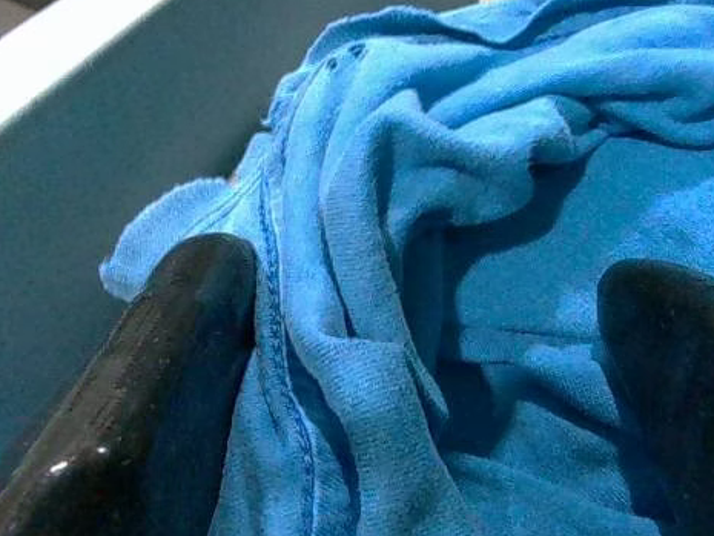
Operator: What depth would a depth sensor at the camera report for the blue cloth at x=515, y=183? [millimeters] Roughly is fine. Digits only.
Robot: 108
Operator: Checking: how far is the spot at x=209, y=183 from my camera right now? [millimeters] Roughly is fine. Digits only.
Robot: 119
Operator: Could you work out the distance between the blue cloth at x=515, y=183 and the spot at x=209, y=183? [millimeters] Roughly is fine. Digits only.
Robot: 57
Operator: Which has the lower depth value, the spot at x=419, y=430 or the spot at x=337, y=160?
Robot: spot at x=419, y=430
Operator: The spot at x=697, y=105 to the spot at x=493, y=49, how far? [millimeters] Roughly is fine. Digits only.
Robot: 42
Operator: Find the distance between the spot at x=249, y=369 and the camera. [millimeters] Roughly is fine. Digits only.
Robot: 93
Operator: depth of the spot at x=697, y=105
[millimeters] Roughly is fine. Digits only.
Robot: 117
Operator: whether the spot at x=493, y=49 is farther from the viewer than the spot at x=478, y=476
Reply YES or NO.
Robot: YES
